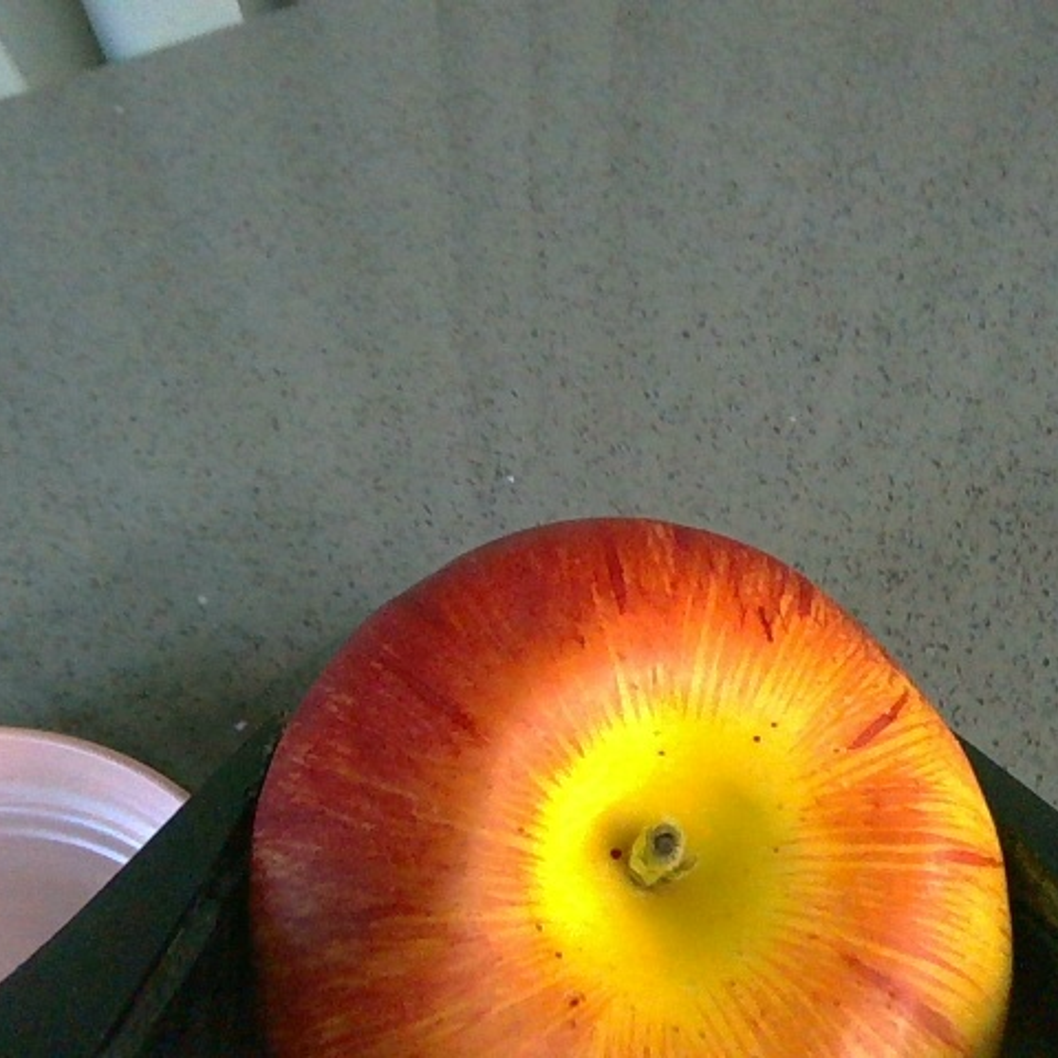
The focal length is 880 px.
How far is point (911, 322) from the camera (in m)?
0.319
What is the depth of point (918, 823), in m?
0.069
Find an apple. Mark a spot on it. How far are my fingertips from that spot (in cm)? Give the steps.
Where the fingertips would meet: at (579, 726), depth ≈ 10.2 cm
Apple: at (607, 799), depth ≈ 7.0 cm
Ahead = object depth − fingertip depth = 7.0 − 10.2 = -3.2 cm
Right of the fingertips ≈ -0.1 cm
Down from the fingertips ≈ -0.1 cm
Straight-line distance = √(ahead² + right² + down²) = √((-3.2)² + (-0.1)² + (-0.1)²) = 3.2 cm
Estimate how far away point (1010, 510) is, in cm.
27.7
